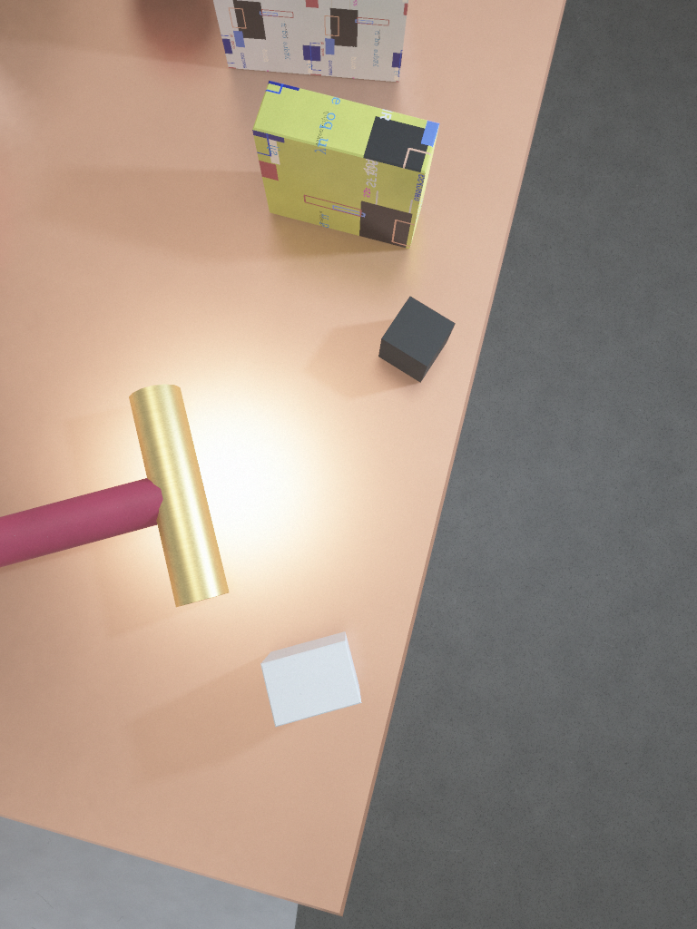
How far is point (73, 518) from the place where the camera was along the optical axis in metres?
0.301

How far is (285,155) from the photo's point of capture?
300mm

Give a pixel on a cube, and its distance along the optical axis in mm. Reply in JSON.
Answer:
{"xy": [415, 338], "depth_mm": 315}

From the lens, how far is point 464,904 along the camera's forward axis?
3.622 ft

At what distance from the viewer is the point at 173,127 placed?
0.364 meters

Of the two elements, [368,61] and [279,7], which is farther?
[368,61]

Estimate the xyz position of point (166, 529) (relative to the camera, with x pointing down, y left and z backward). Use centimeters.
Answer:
(3.2, 8.9, -30.1)

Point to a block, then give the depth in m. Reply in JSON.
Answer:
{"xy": [310, 679], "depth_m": 0.275}

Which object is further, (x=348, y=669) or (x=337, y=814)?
(x=337, y=814)

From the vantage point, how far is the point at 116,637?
31.6 cm

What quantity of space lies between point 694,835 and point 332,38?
1.365 metres

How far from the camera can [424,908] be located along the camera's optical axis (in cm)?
110.2

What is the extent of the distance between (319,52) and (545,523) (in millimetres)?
1019

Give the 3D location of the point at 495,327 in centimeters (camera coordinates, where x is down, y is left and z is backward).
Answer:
(-28.7, -30.6, -128.4)

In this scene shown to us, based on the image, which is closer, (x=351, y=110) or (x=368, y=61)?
(x=351, y=110)

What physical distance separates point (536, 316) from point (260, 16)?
1.055m

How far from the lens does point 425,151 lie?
28.6 cm

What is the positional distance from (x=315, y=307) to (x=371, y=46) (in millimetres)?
150

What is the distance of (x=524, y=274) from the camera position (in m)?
1.304
